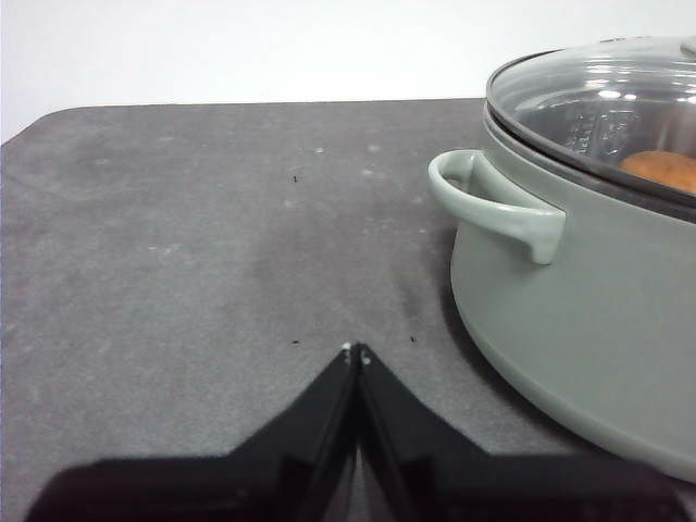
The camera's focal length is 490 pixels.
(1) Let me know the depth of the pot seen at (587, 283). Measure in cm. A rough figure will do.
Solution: 20
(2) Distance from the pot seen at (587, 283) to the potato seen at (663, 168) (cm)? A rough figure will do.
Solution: 12
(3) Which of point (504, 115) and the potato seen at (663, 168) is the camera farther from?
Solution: potato seen at (663, 168)
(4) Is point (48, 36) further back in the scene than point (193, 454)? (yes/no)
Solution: yes
